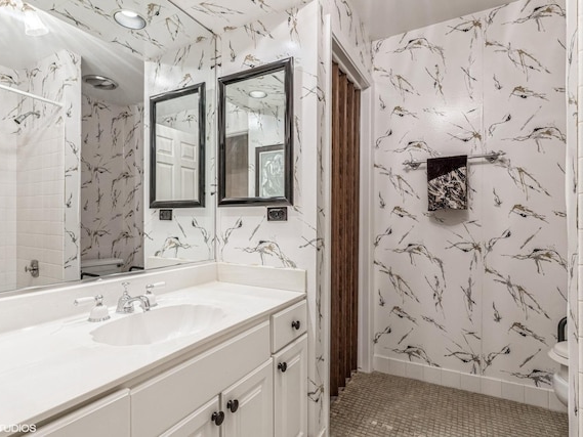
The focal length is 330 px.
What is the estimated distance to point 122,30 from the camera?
1.46m

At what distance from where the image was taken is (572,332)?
3.43ft

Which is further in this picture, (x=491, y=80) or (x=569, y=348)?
(x=491, y=80)

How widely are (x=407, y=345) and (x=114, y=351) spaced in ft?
6.95

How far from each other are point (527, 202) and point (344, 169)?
1127 mm

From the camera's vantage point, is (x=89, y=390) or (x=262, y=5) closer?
(x=89, y=390)

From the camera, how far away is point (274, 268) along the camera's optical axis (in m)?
1.69

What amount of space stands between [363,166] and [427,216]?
58 centimetres

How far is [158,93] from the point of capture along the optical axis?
5.42 feet

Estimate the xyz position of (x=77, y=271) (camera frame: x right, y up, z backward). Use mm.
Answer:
(-820, -204, -1243)

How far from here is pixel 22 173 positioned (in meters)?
1.10

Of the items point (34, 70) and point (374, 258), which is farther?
point (374, 258)

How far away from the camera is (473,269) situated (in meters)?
2.24

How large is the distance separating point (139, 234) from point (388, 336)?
1900 millimetres

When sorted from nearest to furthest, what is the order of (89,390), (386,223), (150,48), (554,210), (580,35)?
1. (89,390)
2. (580,35)
3. (150,48)
4. (554,210)
5. (386,223)

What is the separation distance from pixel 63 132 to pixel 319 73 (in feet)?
3.74

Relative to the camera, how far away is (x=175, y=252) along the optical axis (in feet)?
5.61

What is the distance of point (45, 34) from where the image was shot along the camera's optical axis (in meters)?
1.17

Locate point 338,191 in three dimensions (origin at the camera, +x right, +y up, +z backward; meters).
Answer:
(0.29, 0.17, -2.08)

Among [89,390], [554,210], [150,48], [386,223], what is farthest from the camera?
[386,223]

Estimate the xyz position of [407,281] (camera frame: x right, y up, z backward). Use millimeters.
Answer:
(834, -459, -2432)

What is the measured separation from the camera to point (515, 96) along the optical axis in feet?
6.98

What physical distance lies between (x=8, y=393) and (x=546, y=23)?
2.95 meters
